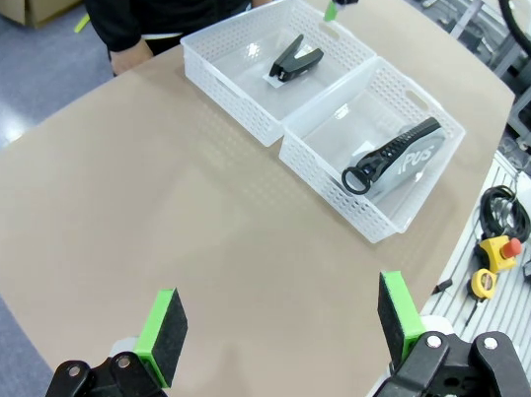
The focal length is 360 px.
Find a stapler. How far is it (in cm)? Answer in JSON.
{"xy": [293, 56], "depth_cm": 61.4}
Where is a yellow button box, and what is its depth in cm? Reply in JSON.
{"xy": [498, 252], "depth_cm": 64.4}
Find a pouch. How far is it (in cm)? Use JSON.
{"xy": [400, 157], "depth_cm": 47.8}
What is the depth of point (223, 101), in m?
0.55
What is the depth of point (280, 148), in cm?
51.5
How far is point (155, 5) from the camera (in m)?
0.62
